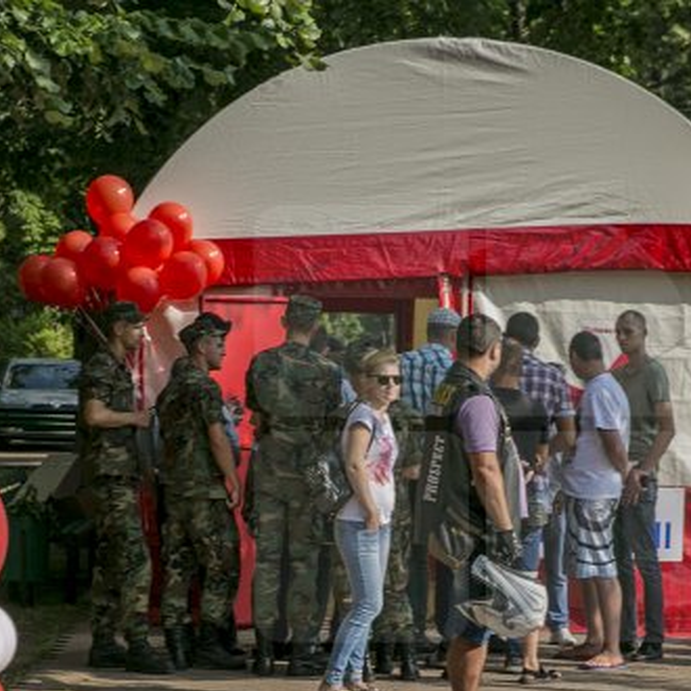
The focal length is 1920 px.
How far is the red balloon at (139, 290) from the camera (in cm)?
1232.8
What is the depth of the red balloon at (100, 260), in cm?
1249.2
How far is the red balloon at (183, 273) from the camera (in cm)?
1236.7
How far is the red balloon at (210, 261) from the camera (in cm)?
1264.8
